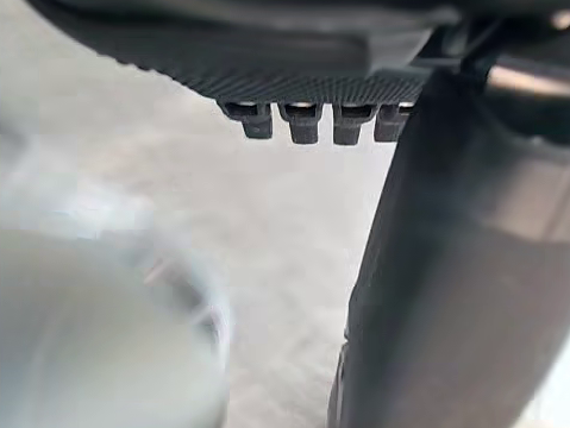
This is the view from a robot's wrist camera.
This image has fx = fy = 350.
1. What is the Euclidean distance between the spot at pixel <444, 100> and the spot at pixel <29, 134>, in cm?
About 61.0 cm.
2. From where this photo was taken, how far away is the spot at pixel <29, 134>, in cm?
About 52.0 cm.
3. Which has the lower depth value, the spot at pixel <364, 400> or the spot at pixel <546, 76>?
The spot at pixel <546, 76>.
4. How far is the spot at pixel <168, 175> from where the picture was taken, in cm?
About 60.8 cm.
